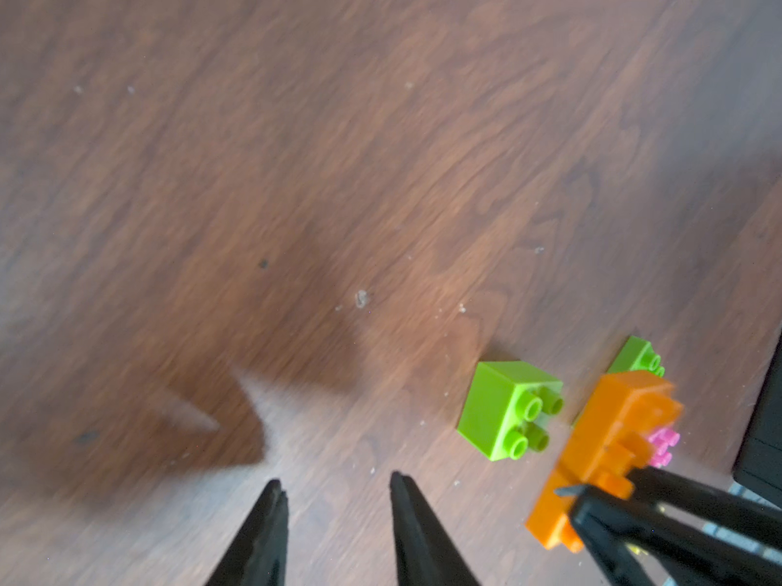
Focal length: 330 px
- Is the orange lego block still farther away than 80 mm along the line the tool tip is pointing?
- No.
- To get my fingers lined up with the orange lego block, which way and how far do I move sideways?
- For the orange lego block: 117 mm right.
